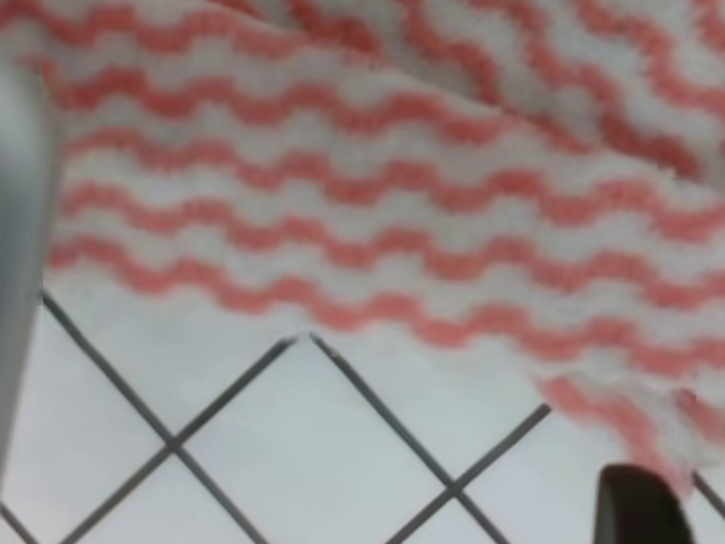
### need distance the point at 576,290 to the towel at pixel 418,175
[centimetres] No need to be exact. Return JSON.
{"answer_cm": 4}

### How far away does the towel at pixel 418,175 sit from the point where this was shot? [centimetres] No need to be exact. Return JSON.
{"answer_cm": 20}

### distance camera the point at 487,338
[centimetres] No need to be exact. Return JSON.
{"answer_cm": 20}

### How far does the point at 53,119 lie from the point of view of this shot? [centimetres] No need to be exact. Return JSON.
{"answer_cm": 21}

